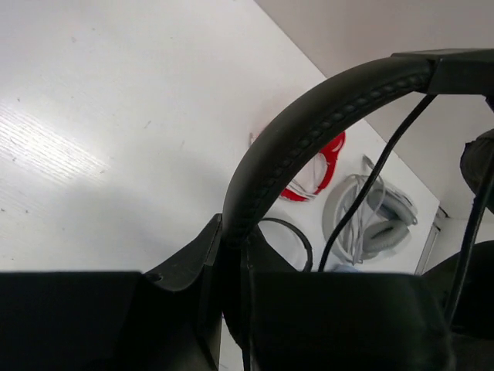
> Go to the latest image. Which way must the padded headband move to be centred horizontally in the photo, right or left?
left
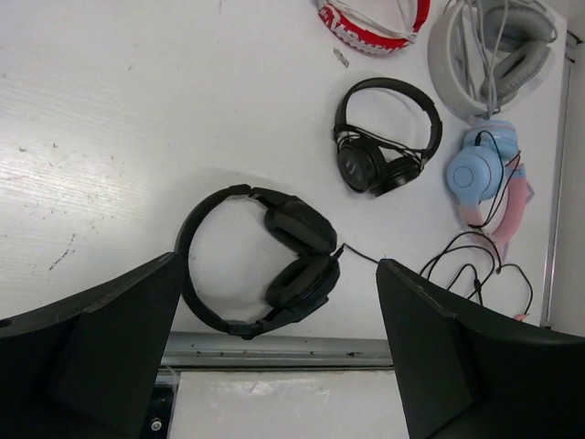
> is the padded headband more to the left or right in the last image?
right
